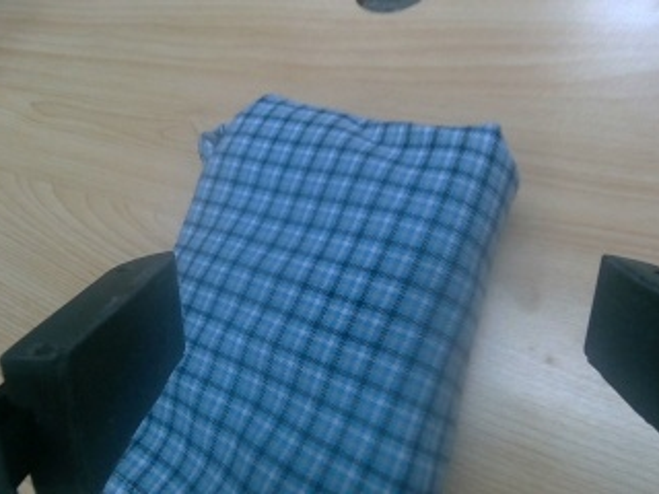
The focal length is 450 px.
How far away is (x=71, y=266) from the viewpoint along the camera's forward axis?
0.796 feet

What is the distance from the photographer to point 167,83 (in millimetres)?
289

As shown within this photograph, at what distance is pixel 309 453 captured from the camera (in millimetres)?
135

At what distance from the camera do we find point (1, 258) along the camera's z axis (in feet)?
0.854

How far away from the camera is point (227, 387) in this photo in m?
0.157

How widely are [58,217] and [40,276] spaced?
37 millimetres

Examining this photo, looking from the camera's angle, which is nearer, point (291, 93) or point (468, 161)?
point (468, 161)

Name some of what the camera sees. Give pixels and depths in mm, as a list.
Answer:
- cloth (392, 361): 133 mm

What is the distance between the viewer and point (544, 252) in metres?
0.176

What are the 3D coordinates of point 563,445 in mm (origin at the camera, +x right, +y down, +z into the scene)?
(78, 66, 146)

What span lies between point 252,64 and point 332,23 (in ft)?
0.180

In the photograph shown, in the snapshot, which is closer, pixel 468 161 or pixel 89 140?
pixel 468 161

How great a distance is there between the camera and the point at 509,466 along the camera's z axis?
0.148 meters

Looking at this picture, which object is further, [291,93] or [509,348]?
[291,93]

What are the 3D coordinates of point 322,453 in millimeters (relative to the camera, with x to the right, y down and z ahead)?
(-2, 62, 134)

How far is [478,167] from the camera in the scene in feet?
0.508

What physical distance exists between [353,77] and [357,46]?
0.94 inches
